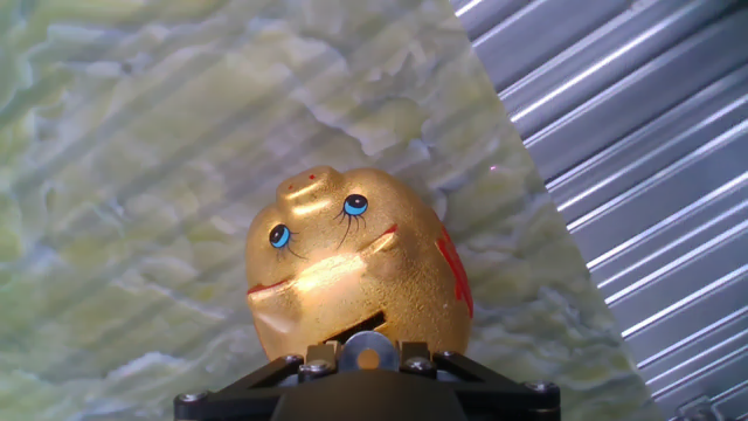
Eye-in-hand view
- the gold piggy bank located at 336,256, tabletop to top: 12 centimetres
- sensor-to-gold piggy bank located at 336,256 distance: 27 centimetres
